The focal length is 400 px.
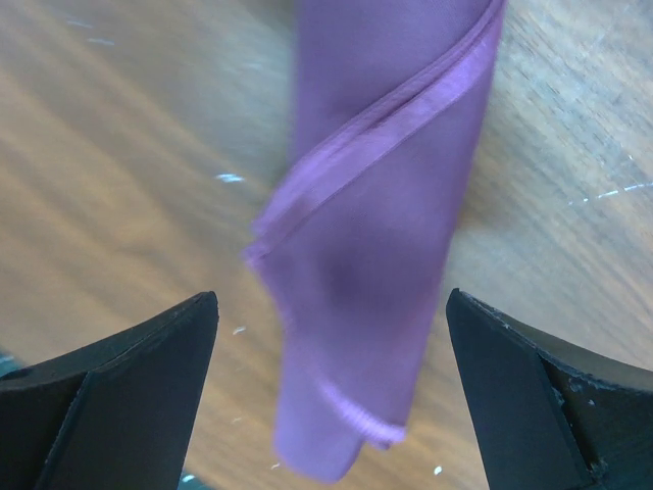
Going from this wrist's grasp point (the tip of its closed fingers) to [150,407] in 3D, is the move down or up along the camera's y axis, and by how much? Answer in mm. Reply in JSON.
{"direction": "down", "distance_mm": 20}

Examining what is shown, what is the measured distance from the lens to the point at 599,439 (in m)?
0.065

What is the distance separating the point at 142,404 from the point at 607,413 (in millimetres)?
93

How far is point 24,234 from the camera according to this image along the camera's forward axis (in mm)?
217

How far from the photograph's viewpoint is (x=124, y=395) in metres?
0.085

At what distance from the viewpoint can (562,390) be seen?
0.247 feet

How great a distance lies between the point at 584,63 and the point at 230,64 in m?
0.126

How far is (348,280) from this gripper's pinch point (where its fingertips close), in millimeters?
20

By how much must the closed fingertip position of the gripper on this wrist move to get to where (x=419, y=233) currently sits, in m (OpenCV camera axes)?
(0.034, -0.025, 0.006)

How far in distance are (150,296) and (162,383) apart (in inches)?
5.21

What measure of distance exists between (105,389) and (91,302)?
183 millimetres

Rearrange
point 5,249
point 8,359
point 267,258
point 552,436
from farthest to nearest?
point 8,359 → point 5,249 → point 267,258 → point 552,436

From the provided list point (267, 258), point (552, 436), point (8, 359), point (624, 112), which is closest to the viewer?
point (552, 436)

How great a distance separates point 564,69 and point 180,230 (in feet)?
0.568

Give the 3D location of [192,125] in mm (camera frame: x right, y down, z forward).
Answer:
(-60, -53, 168)

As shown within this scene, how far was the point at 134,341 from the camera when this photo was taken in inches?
3.77

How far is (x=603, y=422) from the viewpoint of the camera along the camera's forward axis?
64 millimetres

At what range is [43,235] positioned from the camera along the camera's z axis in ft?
0.703

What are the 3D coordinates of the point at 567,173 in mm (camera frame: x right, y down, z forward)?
(88, -30, 150)

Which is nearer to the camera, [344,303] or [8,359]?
[344,303]

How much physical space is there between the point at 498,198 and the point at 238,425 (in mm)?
214

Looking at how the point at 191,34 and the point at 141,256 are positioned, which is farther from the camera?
the point at 141,256

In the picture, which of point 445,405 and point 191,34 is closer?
point 191,34

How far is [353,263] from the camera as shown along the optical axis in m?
0.164

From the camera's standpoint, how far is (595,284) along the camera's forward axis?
16.9 centimetres

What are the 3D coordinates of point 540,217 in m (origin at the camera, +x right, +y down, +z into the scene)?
(0.083, -0.013, 0.160)

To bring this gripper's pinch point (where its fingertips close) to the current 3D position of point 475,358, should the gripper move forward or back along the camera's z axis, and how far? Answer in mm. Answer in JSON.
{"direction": "back", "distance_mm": 28}
